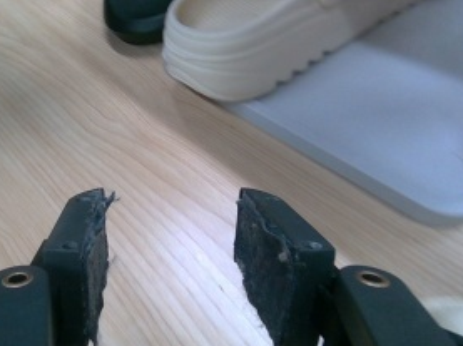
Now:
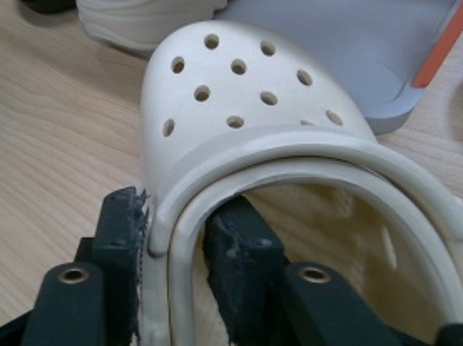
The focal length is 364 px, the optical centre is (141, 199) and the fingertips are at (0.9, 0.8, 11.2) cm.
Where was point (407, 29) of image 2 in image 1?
out of view
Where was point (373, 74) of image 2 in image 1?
[444, 166]
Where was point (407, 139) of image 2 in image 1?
out of view
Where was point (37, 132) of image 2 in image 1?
[105, 157]
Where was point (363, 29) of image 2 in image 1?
[442, 116]
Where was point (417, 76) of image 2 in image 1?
out of view
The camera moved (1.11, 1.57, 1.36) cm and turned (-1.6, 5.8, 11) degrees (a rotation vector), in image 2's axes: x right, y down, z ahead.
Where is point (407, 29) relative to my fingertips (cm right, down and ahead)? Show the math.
In image 1: out of view, so can't triangulate
Depth ~ 21.0 cm
Right of the camera ~ 15.5 cm
Down from the camera ~ -10.0 cm
From the fingertips = (right, down, depth) - fingertips = (15.5, -10.0, 21.0) - (0.9, 0.8, 11.2) = (14.6, -10.8, 9.8) cm
Between the fingers? no
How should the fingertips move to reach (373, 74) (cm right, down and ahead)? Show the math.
In image 1: (444, 166)
Lens distortion: small
With the camera's turn undone = (444, 166) rotated by (1.6, -5.8, -11) degrees = (376, 108)
Shift in y = 108 - 74 = 34 px
Pixels from centre = 108 - 199 = -91 px
Depth = (focal length * move down - pixels from centre * move ahead) / shift = (364 * 1.57 - (-91) * 1.36) / 34 = (571.48 - (-123.76)) / 34 = 695.24 / 34 = 20.4 cm
Right of the camera = (x - centre x) * depth / focal length = (373 - 141) * 20.4 / 364 = 13.0 cm
Down from the camera = (y - centre y) * depth / focal length = (74 - 199) * 20.4 / 364 = -7.0 cm
From the fingertips = (right, down, depth) - fingertips = (13.0, -7.0, 20.4) - (0.9, 0.8, 11.2) = (12.1, -7.8, 9.2) cm
Between the fingers? no
